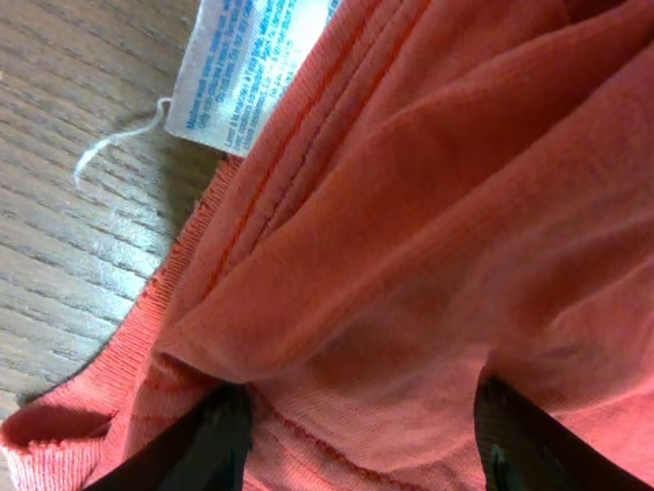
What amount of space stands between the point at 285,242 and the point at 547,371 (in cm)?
6.3

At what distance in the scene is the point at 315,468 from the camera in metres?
0.104

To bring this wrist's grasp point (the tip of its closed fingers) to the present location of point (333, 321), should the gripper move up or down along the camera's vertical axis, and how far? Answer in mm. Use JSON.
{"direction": "up", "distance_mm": 20}

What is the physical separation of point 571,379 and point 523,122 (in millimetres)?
58

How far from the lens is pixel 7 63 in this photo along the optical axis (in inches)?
2.98

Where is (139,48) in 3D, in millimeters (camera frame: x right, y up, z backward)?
(-31, 32, -75)

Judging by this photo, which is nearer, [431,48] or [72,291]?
[431,48]

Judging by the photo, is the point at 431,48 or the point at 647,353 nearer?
the point at 431,48

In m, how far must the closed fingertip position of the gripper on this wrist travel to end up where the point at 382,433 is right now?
0.010

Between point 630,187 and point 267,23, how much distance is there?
6.5 cm

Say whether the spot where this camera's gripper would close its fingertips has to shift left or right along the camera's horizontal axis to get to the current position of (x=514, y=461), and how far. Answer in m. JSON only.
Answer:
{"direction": "right", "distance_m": 0.025}

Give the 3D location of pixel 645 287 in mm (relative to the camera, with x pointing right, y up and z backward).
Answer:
(63, -8, -82)

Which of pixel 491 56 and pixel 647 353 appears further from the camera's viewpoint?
pixel 647 353

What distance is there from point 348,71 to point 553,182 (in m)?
0.038

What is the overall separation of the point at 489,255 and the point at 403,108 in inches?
1.14

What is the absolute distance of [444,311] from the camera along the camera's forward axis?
81mm

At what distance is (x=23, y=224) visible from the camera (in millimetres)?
86

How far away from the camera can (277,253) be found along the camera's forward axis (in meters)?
0.079

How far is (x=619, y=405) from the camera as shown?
0.099m

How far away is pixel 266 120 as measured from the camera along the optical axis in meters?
0.076

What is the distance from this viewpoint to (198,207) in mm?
85

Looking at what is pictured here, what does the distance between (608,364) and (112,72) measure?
0.111m

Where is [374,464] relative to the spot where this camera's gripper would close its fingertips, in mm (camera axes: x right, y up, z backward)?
(4, -18, -10)

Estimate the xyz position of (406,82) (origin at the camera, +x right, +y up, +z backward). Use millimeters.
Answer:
(13, 26, -70)

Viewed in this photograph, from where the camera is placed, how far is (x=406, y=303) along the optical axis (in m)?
0.080
